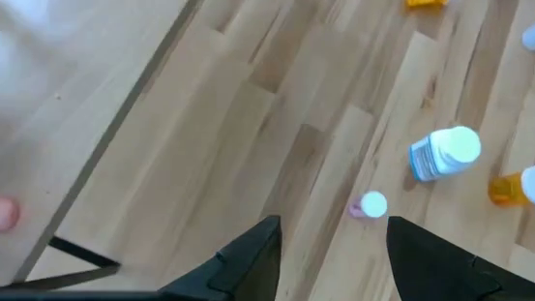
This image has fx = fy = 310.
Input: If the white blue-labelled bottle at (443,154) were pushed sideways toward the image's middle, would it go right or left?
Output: Left.
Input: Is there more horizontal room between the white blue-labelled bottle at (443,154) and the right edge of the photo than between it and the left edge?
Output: No.
